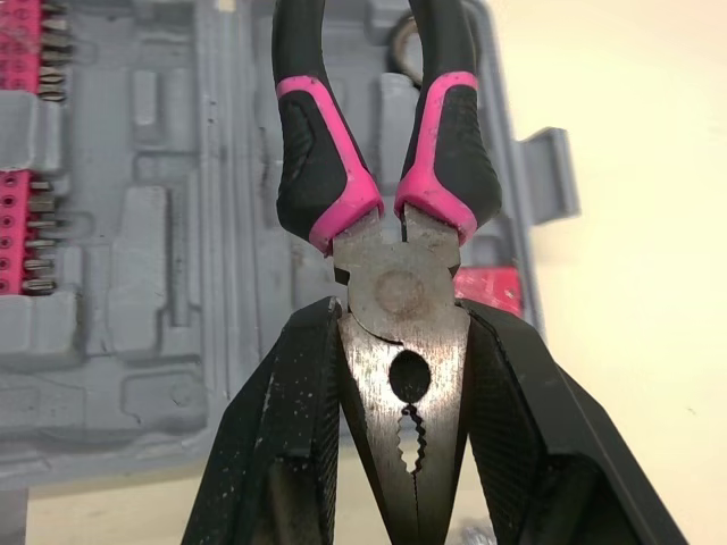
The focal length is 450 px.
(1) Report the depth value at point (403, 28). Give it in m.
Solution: Roughly 0.207 m.
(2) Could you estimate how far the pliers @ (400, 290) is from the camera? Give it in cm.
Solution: Roughly 8.4 cm.
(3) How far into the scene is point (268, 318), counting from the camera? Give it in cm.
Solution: Roughly 17.1 cm.
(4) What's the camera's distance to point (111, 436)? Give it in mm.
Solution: Roughly 152 mm.
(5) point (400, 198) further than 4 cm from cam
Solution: Yes.
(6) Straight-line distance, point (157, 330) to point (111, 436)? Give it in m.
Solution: Roughly 0.038 m.
